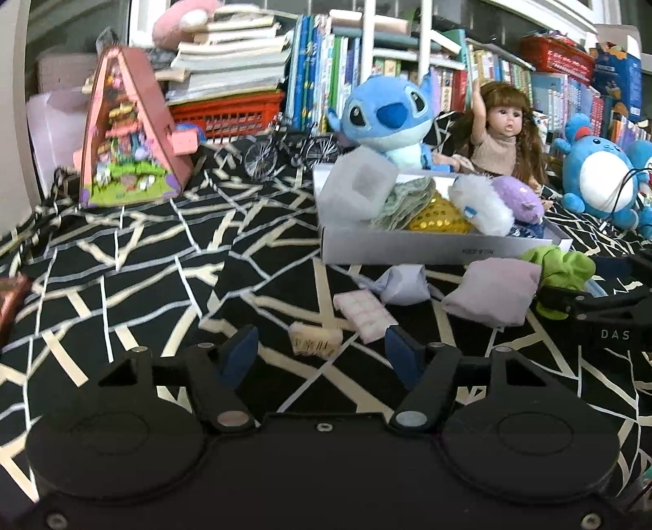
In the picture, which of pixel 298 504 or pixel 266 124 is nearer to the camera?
pixel 298 504

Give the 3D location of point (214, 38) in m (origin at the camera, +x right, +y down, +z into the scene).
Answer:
(-0.198, -0.394, 0.416)

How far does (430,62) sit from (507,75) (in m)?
0.235

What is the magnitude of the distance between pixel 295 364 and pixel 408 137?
38.3cm

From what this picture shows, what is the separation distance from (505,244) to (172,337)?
0.296 metres

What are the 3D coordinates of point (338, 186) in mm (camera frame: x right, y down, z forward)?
(13, -65, 279)

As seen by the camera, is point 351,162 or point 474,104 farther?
point 474,104

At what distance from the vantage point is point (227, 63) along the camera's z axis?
1.354 ft

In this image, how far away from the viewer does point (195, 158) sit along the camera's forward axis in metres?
0.476

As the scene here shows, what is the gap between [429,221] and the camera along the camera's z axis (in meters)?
0.300

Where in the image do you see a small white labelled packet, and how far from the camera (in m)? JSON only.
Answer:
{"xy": [314, 343], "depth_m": 0.171}

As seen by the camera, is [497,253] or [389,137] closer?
[497,253]

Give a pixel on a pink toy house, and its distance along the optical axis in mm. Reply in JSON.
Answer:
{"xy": [126, 142], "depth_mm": 355}

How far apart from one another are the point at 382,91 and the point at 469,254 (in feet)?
0.914

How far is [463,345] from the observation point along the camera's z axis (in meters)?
0.188

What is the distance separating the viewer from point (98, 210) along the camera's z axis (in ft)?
1.156

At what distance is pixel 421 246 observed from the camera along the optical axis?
25.8cm

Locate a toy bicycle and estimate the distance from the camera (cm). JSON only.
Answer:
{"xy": [285, 151], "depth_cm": 49.0}

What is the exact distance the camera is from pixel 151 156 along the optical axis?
0.368 metres

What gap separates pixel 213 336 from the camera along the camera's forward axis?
0.181 metres
